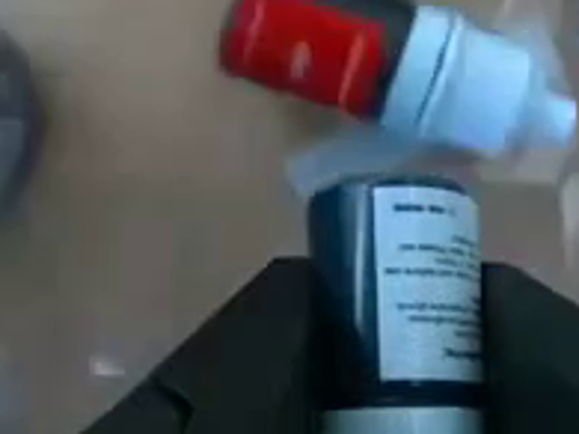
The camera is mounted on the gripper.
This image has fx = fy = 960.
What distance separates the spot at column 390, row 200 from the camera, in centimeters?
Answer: 9.4 centimeters
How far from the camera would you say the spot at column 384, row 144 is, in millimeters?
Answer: 142 millimeters
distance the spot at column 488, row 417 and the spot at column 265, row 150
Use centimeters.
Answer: 6.0 centimeters
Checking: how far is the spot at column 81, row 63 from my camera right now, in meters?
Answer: 0.146 meters
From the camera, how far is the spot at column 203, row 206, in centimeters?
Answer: 14.6 centimeters
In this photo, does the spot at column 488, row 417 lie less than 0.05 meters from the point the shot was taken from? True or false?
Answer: false
